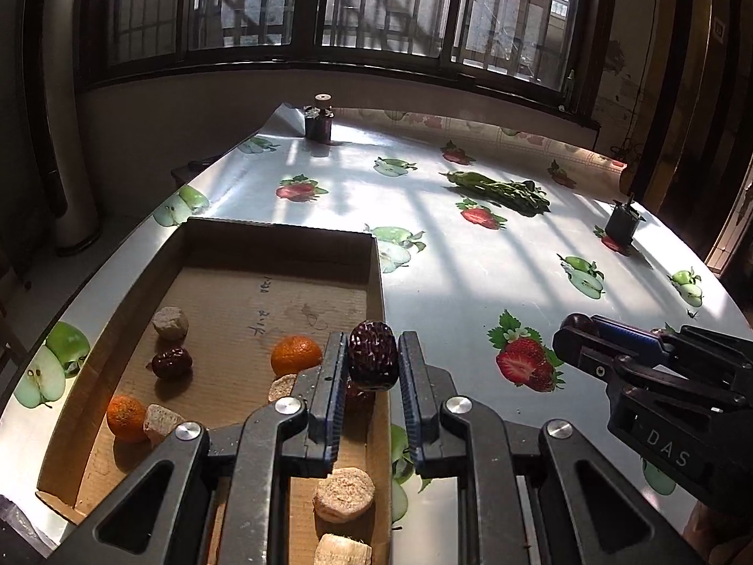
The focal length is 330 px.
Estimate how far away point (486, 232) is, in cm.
42.8
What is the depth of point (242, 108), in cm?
125.0
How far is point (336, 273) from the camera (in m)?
0.321
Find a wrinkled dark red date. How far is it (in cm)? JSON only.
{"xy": [372, 362], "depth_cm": 11.2}
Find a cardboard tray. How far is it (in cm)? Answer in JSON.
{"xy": [289, 236], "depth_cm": 31.9}
